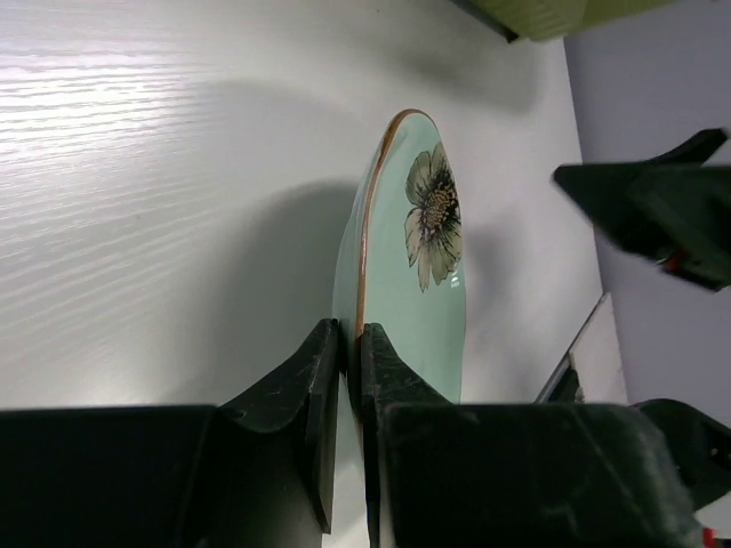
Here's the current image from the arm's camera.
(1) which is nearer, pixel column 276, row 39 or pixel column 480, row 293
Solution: pixel column 276, row 39
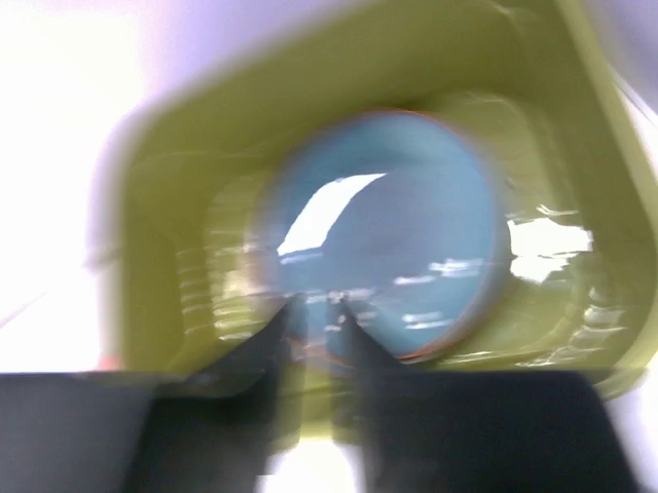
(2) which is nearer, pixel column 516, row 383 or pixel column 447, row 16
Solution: pixel column 516, row 383
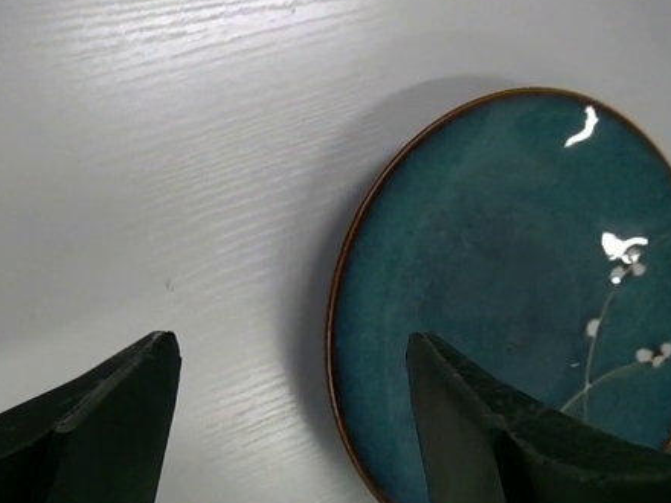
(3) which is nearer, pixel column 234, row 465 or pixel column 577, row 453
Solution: pixel column 577, row 453
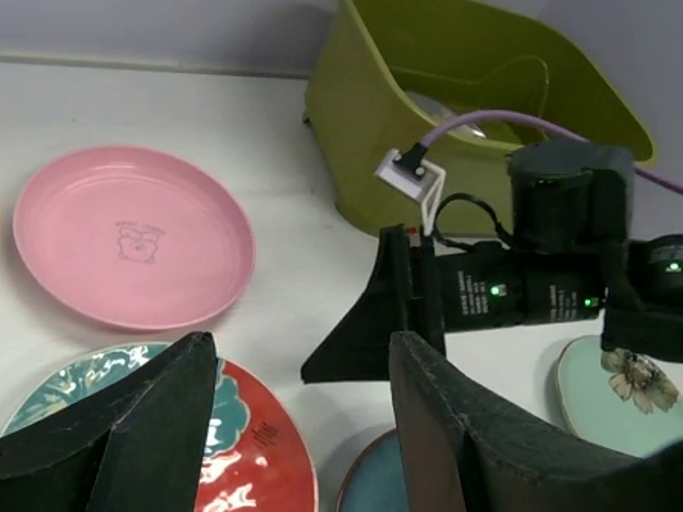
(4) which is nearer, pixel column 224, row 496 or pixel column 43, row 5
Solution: pixel column 224, row 496
